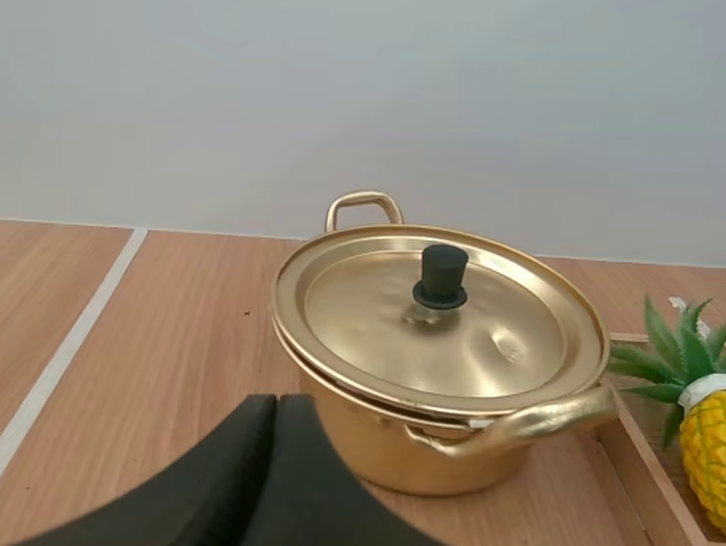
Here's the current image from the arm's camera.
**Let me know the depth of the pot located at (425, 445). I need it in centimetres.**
23.0 cm

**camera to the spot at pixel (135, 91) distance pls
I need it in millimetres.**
423 mm

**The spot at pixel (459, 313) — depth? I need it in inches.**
10.9 in

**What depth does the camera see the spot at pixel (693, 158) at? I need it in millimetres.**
472 mm

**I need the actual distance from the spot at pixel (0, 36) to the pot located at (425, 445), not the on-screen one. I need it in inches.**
16.2 in

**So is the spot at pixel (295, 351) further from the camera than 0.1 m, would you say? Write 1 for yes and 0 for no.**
1

